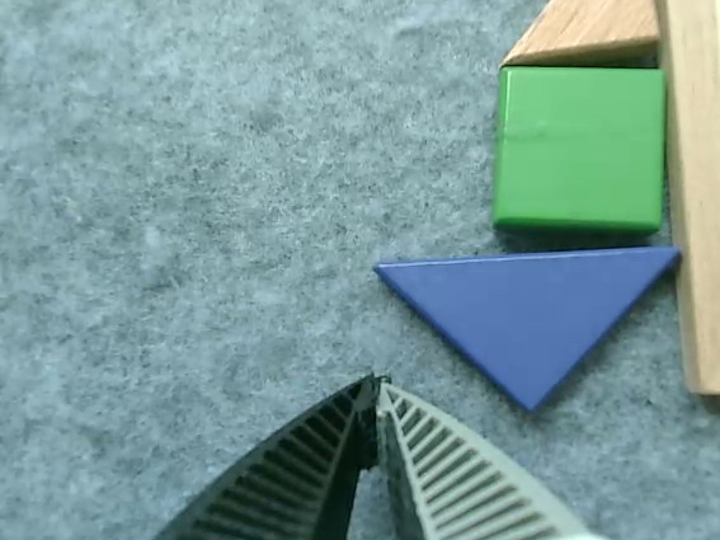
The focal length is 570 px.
Sorting detections by x descending, would the blue triangle near [526, 314] come after or before an object sitting exactly at the image centre?
before
Reading the photo left to right like a line of English text, do you come to the green square before or after the photo's centre?
after
Would a line sliding down from the top of the photo reach the green square before the blue triangle near [526, 314]?
yes
Which side should I shove the green square from, left or right, so it slides out of the frame across the closer side edge?
left
